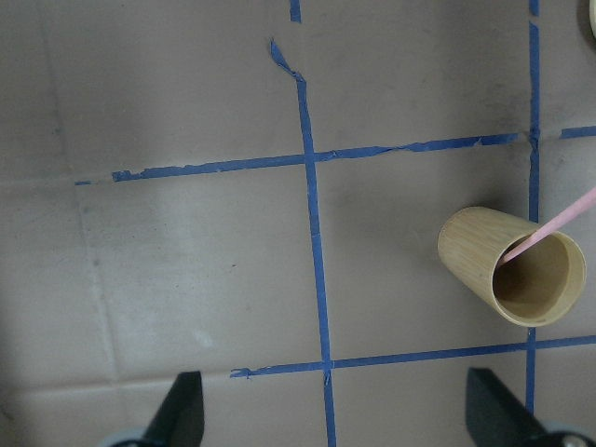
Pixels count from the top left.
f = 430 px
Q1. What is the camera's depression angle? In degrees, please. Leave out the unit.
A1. 79

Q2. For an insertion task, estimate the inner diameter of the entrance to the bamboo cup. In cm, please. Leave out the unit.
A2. 8

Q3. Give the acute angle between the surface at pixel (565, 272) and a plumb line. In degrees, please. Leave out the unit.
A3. 11

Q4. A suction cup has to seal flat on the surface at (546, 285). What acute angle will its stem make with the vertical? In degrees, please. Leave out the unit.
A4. 85

